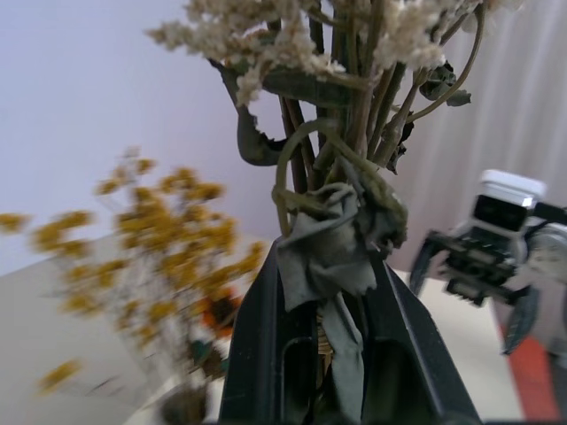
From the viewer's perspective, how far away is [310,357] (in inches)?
2.59

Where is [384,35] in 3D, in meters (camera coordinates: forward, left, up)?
(0.066, -0.019, 0.034)

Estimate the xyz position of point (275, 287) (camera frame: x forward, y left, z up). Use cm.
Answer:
(7.2, 0.1, -1.5)

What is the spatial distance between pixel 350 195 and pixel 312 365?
3.4 centimetres

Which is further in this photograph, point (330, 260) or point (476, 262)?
point (476, 262)

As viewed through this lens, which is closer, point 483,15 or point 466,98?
point 483,15

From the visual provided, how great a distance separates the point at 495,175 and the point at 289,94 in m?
0.294

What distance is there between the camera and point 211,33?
2.61 inches

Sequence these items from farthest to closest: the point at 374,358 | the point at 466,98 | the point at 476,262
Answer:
the point at 476,262 → the point at 466,98 → the point at 374,358

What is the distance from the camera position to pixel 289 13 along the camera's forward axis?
64mm

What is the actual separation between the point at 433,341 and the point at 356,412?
20mm

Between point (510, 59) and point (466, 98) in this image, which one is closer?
point (466, 98)

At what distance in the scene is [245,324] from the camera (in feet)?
0.215

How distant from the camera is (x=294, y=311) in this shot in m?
0.068

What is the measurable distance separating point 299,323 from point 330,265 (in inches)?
0.50

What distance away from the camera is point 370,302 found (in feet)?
0.223

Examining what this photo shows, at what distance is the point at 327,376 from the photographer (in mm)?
69

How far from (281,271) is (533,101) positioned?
125.0cm

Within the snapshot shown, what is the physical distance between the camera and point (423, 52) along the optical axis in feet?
0.208

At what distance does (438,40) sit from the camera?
0.069 meters

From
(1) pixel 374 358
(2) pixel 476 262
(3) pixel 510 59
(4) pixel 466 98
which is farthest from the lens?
(3) pixel 510 59

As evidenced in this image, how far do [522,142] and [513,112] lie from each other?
98 millimetres

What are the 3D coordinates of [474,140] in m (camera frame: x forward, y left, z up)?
(1.115, -0.617, 0.239)
